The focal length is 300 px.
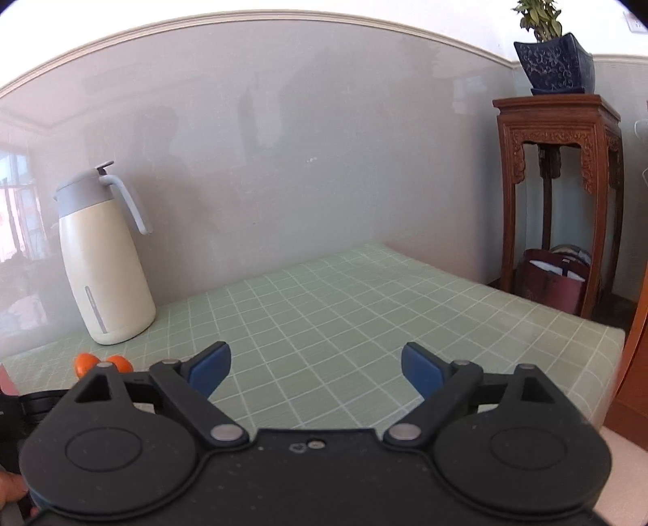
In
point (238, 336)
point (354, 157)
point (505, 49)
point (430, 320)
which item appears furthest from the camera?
point (505, 49)

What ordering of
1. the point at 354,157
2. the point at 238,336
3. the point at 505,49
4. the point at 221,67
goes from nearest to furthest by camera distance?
the point at 238,336, the point at 221,67, the point at 354,157, the point at 505,49

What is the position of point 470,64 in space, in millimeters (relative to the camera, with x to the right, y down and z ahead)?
(469, -649, 670)

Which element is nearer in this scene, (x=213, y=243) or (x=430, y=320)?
(x=430, y=320)

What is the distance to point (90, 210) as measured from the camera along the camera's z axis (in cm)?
33.1

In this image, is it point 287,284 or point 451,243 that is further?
point 451,243

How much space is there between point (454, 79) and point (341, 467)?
3.050ft

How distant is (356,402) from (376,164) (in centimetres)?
53.3

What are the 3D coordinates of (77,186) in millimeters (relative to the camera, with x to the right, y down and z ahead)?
(-341, -127, 314)

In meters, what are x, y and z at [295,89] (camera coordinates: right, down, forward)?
(-0.043, -0.368, 0.514)

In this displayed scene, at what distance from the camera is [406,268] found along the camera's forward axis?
0.490m

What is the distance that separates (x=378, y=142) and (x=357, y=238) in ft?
0.733

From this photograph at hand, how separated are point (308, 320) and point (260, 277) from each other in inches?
7.56

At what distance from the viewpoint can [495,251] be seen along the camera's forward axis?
870 millimetres

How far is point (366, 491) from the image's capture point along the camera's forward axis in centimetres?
4.1

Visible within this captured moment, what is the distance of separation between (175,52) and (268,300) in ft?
1.619

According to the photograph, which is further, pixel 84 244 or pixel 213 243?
pixel 213 243

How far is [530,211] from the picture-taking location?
3.009ft

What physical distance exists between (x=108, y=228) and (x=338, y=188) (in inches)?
17.24

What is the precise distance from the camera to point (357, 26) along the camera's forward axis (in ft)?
1.697

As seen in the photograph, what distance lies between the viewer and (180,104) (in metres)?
0.439

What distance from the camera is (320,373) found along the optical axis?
280mm

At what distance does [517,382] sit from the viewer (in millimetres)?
71
